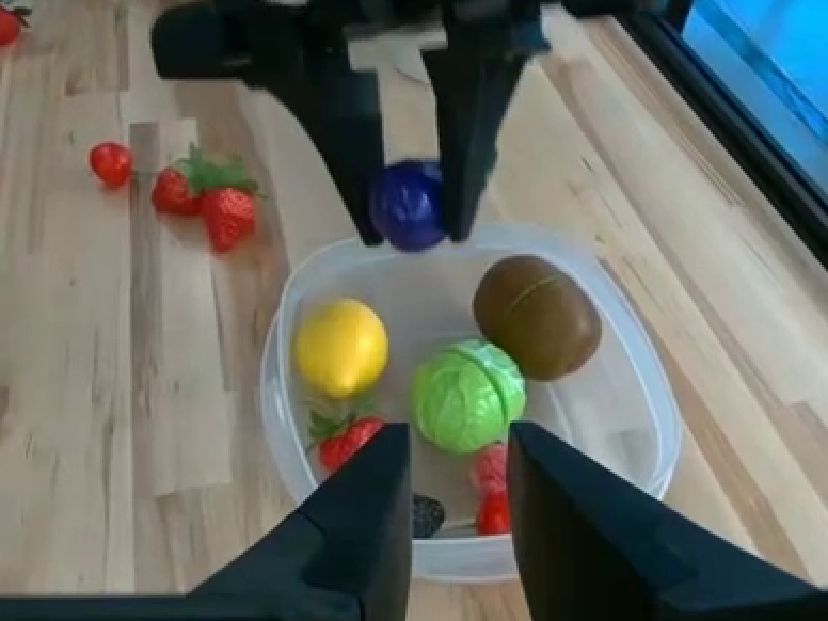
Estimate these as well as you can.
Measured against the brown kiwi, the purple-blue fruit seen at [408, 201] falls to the left in the image.
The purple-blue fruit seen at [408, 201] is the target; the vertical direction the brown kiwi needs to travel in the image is up.
